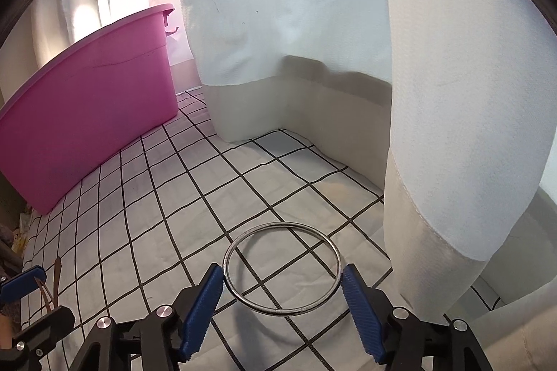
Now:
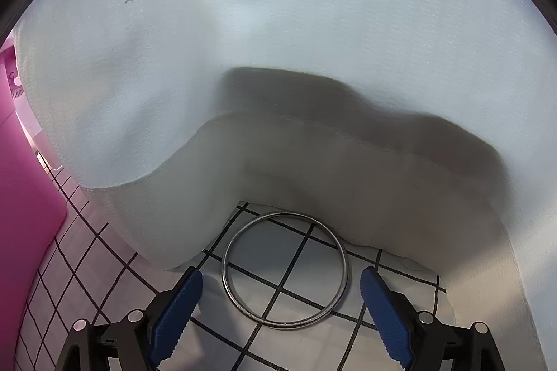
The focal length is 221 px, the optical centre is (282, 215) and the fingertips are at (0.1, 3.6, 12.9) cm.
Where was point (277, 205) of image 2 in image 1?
[297, 132]
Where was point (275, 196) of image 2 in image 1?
[297, 126]
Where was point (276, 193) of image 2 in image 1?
[298, 124]
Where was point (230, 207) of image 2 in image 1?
[273, 125]
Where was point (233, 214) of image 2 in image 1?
[274, 129]
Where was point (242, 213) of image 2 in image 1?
[279, 132]
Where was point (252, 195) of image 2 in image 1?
[287, 124]
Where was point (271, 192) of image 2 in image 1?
[296, 123]
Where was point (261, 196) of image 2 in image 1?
[291, 125]
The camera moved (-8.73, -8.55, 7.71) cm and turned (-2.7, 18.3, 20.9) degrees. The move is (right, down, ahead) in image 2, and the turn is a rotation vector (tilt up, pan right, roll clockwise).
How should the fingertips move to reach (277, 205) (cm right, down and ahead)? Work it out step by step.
Match in image 1: (297, 132)
Lens distortion: small
Corrected for the turn = (297, 132) rotated by (2.7, -18.3, -20.9) degrees = (191, 129)
Shift in x = 191 - 277 = -86 px
Pixels from centre = 191 - 282 = -91 px
Depth = (focal length × move right - pixels from centre × move ahead) / shift = (221 × (-8.73) - (-91) × 7.71) / (-86) = (-1929.33 - (-701.61)) / (-86) = -1227.72 / (-86) = 14.3 cm
Right of the camera = (x - centre x) × depth / focal length = (277 - 282) × 14.3 / 221 = -0.3 cm
Down from the camera = (y - centre y) × depth / focal length = (205 - 215) × 14.3 / 221 = -0.6 cm
From the fingertips = (right, down, depth) - fingertips = (-0.3, -0.6, 14.3) - (0.1, 3.6, 12.9) = (-0.4, -4.2, 1.4) cm
Is that point where the fingertips would close? no
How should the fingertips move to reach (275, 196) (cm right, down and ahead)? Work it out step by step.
Match in image 1: (297, 126)
Lens distortion: small
Corrected for the turn = (297, 126) rotated by (2.7, -18.3, -20.9) degrees = (188, 122)
Shift in x = 188 - 275 = -87 px
Pixels from centre = 188 - 282 = -94 px
Depth = (focal length × move right - pixels from centre × move ahead) / shift = (221 × (-8.73) - (-94) × 7.71) / (-87) = (-1929.33 - (-724.74)) / (-87) = -1204.59 / (-87) = 13.8 cm
Right of the camera = (x - centre x) × depth / focal length = (275 - 282) × 13.8 / 221 = -0.4 cm
Down from the camera = (y - centre y) × depth / focal length = (196 - 215) × 13.8 / 221 = -1.2 cm
From the fingertips = (right, down, depth) - fingertips = (-0.4, -1.2, 13.8) - (0.1, 3.6, 12.9) = (-0.5, -4.8, 0.9) cm
Is that point where the fingertips would close? no
